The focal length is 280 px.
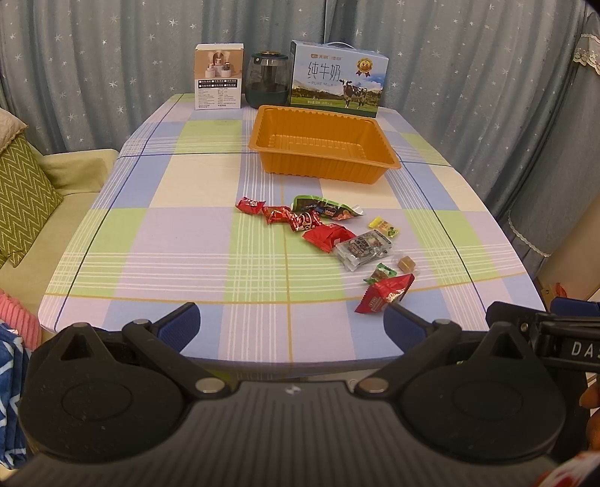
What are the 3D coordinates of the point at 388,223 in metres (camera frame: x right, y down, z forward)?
(0.142, -0.032, 0.436)

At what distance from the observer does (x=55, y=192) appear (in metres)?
0.798

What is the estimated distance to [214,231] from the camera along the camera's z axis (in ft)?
1.295

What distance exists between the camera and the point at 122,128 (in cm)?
88.8

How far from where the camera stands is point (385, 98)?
928 mm

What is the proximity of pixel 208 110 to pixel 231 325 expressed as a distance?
642mm

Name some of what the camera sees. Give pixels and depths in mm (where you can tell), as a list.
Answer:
- dark glass jar (266, 79)
- brown caramel (406, 264): 379 mm
- yellow sweet (383, 227): 429 mm
- empty orange tray (375, 131): 575 mm
- clear grey packet (363, 249)
- green cushion (22, 195)

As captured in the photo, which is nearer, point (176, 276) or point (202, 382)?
point (202, 382)

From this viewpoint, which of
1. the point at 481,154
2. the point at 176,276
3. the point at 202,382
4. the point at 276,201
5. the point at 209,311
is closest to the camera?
the point at 202,382

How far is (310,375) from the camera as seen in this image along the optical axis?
0.937ft

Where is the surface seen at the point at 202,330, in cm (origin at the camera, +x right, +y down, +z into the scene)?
(-10.8, 9.8, 28.9)

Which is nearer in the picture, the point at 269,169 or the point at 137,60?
the point at 269,169

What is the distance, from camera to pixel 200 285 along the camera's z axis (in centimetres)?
33.0

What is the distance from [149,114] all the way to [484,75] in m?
1.433

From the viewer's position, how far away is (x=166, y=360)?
6.8 centimetres

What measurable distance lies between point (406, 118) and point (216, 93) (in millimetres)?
760

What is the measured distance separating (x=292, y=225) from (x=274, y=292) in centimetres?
11.0

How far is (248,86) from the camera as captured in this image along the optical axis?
695mm
